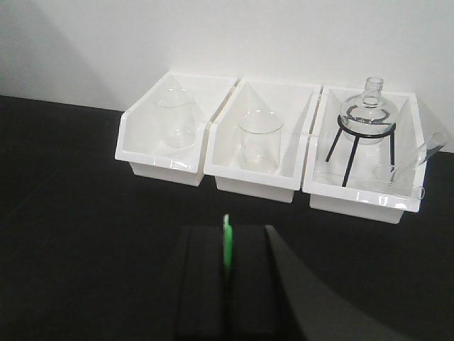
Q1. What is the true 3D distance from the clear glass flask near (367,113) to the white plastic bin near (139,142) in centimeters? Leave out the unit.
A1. 38.0

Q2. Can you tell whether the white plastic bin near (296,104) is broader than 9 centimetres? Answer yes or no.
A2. Yes.

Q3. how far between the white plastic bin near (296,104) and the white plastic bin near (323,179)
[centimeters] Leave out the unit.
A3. 17.6

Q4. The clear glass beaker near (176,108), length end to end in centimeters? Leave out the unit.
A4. 12.6

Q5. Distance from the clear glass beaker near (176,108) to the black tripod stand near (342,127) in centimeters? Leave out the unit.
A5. 31.6

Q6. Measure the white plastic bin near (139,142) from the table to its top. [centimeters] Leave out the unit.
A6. 10.9

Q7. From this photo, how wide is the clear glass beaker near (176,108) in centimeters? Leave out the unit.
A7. 7.4

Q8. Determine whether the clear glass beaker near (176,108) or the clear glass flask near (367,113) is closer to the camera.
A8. clear glass flask

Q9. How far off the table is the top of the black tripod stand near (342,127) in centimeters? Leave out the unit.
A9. 12.6

